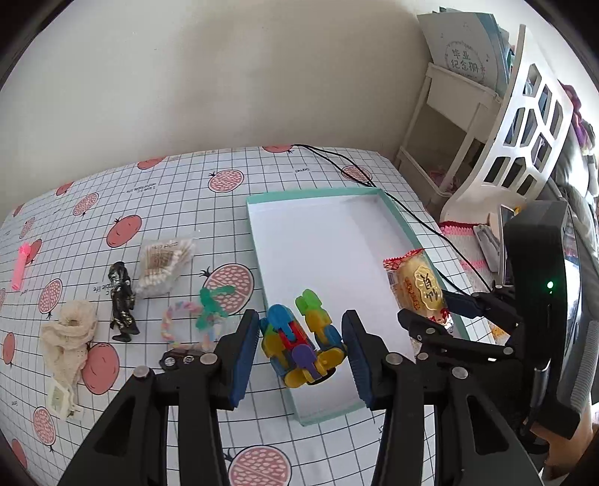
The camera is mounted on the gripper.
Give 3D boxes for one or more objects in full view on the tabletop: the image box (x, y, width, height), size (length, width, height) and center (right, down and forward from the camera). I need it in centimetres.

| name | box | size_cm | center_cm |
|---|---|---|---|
| black figurine | [108, 261, 32, 81] | [9.7, 5.8, 3.3] | [-21.2, 6.6, 20.9] |
| beaded bracelet | [161, 301, 43, 47] | [5.5, 2.9, 2.7] | [-12.8, 8.3, 21.3] |
| green plastic toy | [195, 285, 40, 45] | [5.7, 3.7, 2.0] | [-9.3, 6.8, 23.5] |

